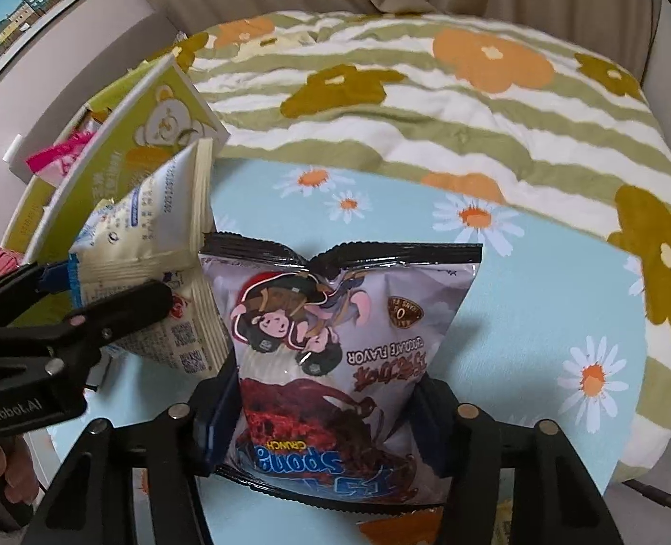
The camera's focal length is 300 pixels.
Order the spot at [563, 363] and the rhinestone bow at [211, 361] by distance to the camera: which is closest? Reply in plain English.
I'd need a view that shows the rhinestone bow, and this one doesn't.
the depth at the spot at [497, 56]? Reply in plain English.
Somewhere near 44.8 centimeters.
Give me the depth of the spot at [227, 182]. Reply in plain English.
It's 25.6 centimeters away.
